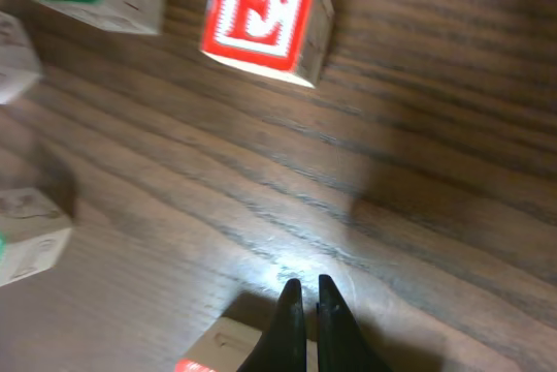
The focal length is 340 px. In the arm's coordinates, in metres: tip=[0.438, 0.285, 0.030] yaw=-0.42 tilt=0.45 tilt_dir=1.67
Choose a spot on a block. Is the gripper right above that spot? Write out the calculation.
Block: at (22, 226)
Going straight down, the gripper lands at: (321, 271)
Gap right in the picture ~ -0.120 m
Gap up in the picture ~ 0.016 m
Picture right, in the arm's axes = (cos(yaw), sin(yaw)) = (cos(-0.42), sin(-0.42)) = (0.913, -0.408)
Picture up, in the arm's axes = (-sin(yaw), cos(yaw)) = (0.408, 0.913)
Move = gap right * picture right + gap up * picture up = -0.120 * (0.913, -0.408) + 0.016 * (0.408, 0.913) = (-0.103, 0.064) m
New position = tip + move = (0.438, 0.285) + (-0.103, 0.064) = (0.335, 0.349) m
Length of the move = sqrt((-0.103)**2 + 0.064**2) = 0.121 m
Lined up (within 0.02 m)? 0.121 >= 0.02, so no
